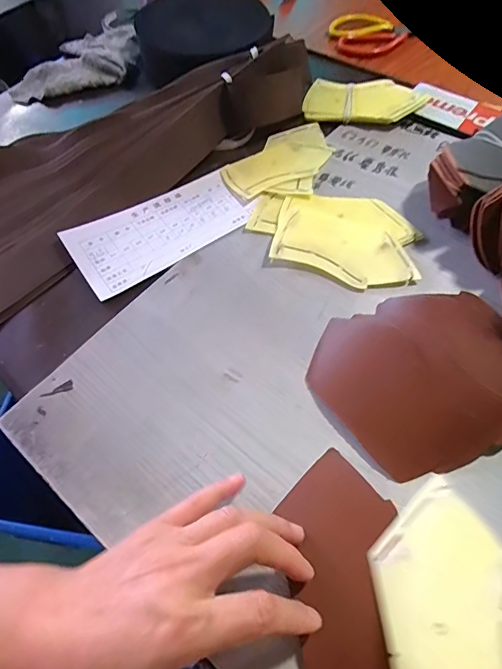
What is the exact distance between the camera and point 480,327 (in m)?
0.331

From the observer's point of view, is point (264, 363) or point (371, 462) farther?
point (264, 363)

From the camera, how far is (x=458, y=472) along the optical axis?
31.0 cm

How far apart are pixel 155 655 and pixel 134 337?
9.34 inches

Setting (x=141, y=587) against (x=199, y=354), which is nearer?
(x=141, y=587)

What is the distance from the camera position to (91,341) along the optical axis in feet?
1.231

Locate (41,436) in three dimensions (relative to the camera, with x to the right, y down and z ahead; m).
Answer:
(-0.164, 0.080, 0.333)

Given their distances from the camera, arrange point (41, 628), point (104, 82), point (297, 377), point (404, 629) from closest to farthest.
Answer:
point (41, 628) → point (404, 629) → point (297, 377) → point (104, 82)

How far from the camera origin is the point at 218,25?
54.7 cm

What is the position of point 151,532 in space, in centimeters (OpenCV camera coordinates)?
(-6.0, 12.0, 25.8)

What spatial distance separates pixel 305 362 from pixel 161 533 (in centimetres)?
17.2

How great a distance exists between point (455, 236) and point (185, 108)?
1.079 ft

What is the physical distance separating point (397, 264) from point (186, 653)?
0.344m

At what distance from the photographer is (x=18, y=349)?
1.251 feet

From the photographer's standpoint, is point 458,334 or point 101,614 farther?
point 458,334

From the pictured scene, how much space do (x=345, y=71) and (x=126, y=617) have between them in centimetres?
68.2

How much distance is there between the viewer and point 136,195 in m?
0.463

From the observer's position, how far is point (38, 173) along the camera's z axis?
18.63 inches

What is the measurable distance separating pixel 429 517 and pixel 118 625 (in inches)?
7.36

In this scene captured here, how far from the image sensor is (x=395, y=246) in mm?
416

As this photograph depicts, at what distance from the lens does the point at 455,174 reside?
391 mm

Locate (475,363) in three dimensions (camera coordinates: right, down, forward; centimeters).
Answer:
(16.7, 2.2, 31.5)

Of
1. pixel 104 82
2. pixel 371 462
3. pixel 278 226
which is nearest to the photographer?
pixel 371 462
